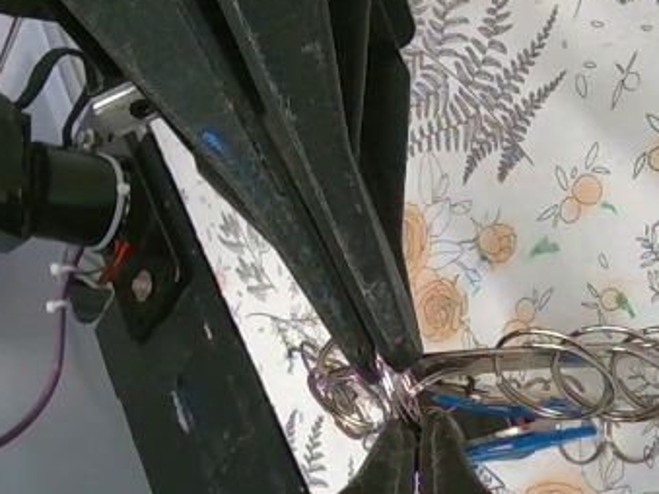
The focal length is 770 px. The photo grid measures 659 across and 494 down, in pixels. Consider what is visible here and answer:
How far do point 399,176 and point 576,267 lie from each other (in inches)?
5.38

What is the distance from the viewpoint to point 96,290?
57.0 cm

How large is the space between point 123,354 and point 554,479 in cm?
34.2

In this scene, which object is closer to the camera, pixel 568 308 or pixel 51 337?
pixel 568 308

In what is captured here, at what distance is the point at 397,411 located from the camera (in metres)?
0.14

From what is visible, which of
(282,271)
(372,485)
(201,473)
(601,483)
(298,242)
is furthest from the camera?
(201,473)

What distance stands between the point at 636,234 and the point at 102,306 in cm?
40.3

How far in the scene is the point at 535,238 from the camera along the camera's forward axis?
0.964 ft

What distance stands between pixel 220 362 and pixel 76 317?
19.2cm

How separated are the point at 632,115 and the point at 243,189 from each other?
7.40 inches

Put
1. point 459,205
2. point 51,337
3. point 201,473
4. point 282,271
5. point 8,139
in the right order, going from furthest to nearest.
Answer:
point 51,337 → point 8,139 → point 201,473 → point 282,271 → point 459,205

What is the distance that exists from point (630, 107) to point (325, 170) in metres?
0.18

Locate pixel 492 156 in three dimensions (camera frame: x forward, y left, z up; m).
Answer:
(0.317, -0.068, 0.037)

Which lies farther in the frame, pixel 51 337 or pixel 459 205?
pixel 51 337

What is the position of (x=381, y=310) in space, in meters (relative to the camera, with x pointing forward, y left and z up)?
(0.134, -0.009, -0.011)

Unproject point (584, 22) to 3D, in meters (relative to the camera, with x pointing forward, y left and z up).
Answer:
(0.295, -0.098, 0.086)

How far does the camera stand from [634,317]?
256mm

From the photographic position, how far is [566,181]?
0.944 ft

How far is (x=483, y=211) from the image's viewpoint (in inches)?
12.43

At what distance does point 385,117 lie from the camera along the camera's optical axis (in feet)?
0.57

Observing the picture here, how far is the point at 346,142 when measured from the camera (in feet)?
0.43

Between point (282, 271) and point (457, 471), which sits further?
point (282, 271)

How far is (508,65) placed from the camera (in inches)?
12.57
